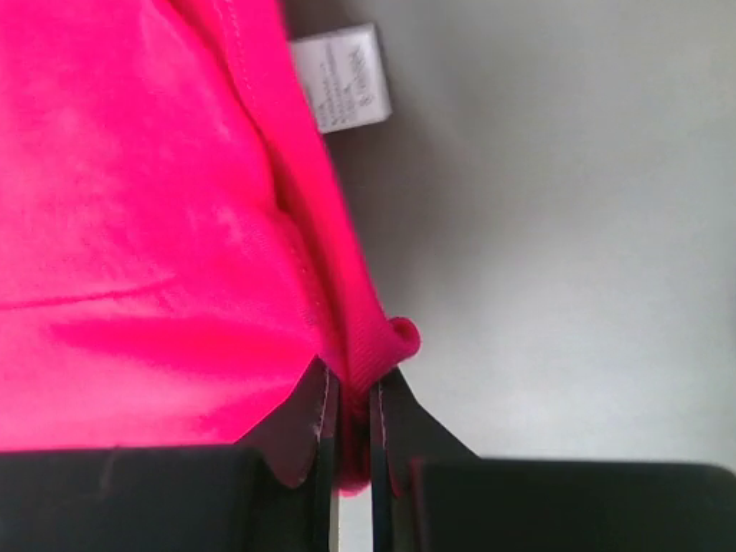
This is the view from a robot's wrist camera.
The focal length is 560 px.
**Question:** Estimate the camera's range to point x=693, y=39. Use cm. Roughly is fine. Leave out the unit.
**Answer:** 15

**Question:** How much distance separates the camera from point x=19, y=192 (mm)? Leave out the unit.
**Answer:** 187

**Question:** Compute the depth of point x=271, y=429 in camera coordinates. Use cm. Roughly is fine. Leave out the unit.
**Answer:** 9

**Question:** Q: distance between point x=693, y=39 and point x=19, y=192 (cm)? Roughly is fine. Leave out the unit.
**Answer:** 21

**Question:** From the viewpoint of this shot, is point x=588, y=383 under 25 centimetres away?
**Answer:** yes

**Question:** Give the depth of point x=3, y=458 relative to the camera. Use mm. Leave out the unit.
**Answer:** 35

